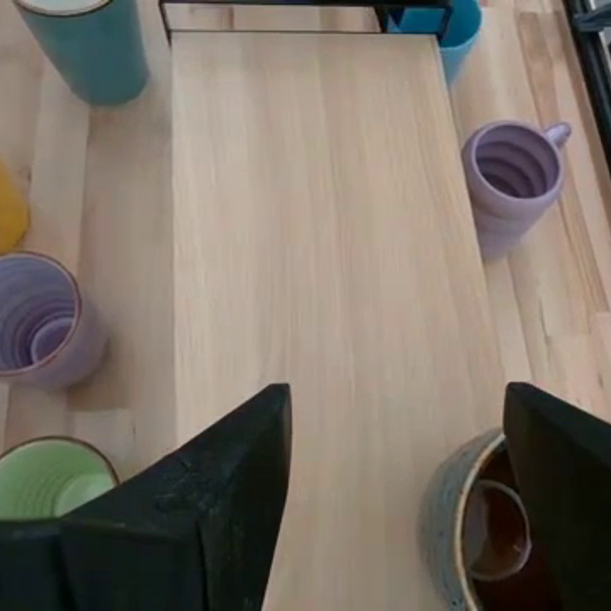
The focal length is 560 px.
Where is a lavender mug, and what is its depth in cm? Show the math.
Location: (513, 158)
Edge pixels: (516, 123), (516, 243)
Size in pixels = 243 - 123 = 120 px
Real size ≈ 10.1 cm
Distance from the camera = focal length × real size / size in pixels = 560 × 10.1 / 120 = 47.1 cm
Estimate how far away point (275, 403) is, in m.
0.095
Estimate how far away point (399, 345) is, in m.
0.335
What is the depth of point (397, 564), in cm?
29.6
